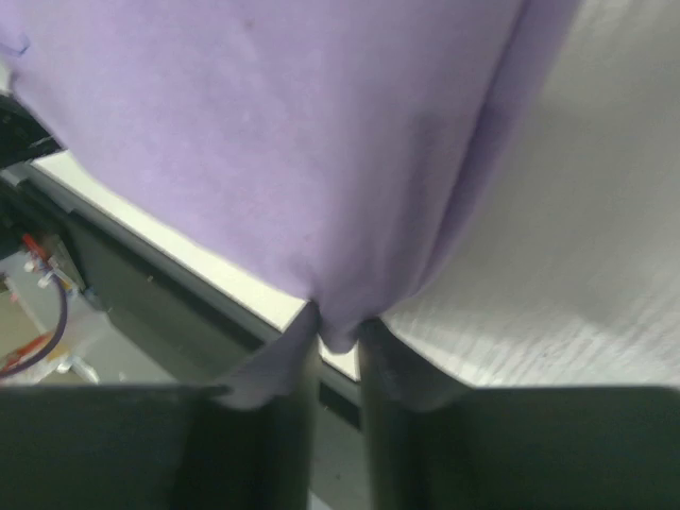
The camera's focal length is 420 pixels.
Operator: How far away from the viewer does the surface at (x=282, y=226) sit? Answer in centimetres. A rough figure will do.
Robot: 14
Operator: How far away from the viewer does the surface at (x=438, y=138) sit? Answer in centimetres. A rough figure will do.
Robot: 9
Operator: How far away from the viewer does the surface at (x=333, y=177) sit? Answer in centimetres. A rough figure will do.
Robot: 11
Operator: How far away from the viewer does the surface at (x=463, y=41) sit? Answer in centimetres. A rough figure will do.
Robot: 8
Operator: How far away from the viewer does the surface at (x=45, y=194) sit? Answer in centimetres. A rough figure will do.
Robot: 31
